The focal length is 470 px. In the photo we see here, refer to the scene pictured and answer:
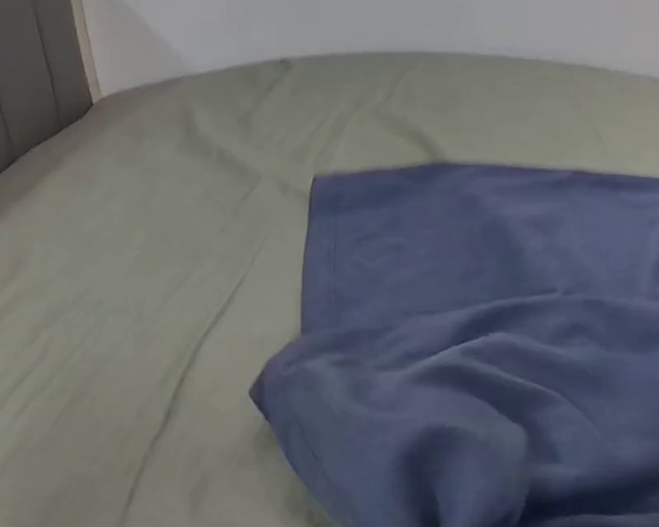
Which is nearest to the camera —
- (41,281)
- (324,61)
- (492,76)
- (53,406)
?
(53,406)

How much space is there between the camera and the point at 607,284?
24.0 cm

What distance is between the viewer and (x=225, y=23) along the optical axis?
3.092ft

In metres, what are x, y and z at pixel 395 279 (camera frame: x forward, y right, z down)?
(0.267, 0.037, 0.009)

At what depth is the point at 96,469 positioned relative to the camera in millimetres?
185

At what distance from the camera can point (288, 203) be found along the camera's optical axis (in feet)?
1.182

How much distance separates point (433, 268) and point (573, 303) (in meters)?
0.084

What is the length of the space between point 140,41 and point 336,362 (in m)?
1.042

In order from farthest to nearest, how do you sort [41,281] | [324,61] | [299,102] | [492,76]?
[324,61]
[492,76]
[299,102]
[41,281]

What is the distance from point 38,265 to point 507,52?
94.8 cm

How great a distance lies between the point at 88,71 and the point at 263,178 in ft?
2.750

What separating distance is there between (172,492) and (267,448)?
4.5 cm

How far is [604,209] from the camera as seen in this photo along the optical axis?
1.012 ft

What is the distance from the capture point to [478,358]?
0.609 ft

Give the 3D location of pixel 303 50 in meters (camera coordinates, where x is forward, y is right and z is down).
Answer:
(0.966, -0.071, -0.462)

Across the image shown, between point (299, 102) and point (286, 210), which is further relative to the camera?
point (299, 102)

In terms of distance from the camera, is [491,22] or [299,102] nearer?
[299,102]

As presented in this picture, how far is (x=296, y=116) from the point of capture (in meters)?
0.559

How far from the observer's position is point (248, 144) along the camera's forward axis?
1.621 feet

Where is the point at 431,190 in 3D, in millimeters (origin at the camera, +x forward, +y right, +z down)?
(346, 75, -56)

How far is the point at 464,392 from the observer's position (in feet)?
0.552

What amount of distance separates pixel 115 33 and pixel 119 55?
0.055 metres

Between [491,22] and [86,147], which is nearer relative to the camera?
[86,147]
